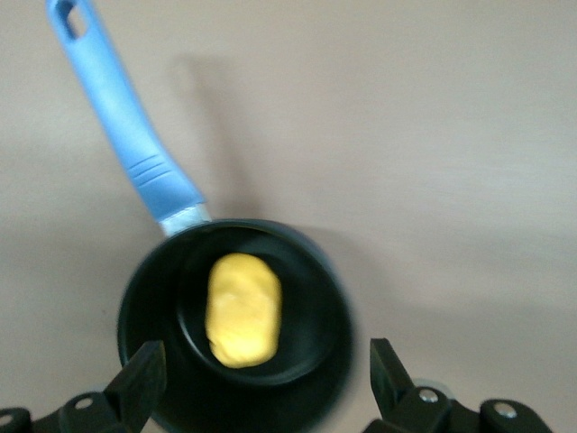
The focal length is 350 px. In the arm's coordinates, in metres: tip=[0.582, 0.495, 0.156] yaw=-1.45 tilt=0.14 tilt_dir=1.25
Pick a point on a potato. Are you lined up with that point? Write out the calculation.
Potato: pixel (242, 309)
Spot straight below the gripper: (297, 276)
Error right in the picture ≈ -0.040 m
Error up in the picture ≈ -0.018 m
Picture right, in the arm's axes = (cos(yaw), sin(yaw)) = (cos(-1.45), sin(-1.45)) = (0.121, -0.993)
Picture up, in the arm's axes = (-sin(yaw), cos(yaw)) = (0.993, 0.121)
Move = error right * picture right + error up * picture up = -0.040 * (0.121, -0.993) + (-0.018) * (0.993, 0.121) = (-0.023, 0.038) m
Target = tip + move = (0.582, 0.495) + (-0.023, 0.038) = (0.559, 0.533) m
Length of the move = sqrt((-0.023)^2 + 0.038^2) = 0.044 m
Lined up (within 0.02 m)? 0.044 >= 0.02, so no
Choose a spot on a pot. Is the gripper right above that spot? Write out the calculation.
Pot: pixel (318, 360)
Spot straight below the gripper: (297, 276)
Error right in the picture ≈ 0.018 m
Error up in the picture ≈ -0.071 m
Picture right, in the arm's axes = (cos(yaw), sin(yaw)) = (cos(-1.45), sin(-1.45)) = (0.121, -0.993)
Picture up, in the arm's axes = (-sin(yaw), cos(yaw)) = (0.993, 0.121)
Move = error right * picture right + error up * picture up = 0.018 * (0.121, -0.993) + (-0.071) * (0.993, 0.121) = (-0.068, -0.026) m
Target = tip + move = (0.582, 0.495) + (-0.068, -0.026) = (0.514, 0.469) m
Length of the move = sqrt((-0.068)^2 + (-0.026)^2) = 0.073 m
Lined up (within 0.02 m)? 0.073 >= 0.02, so no
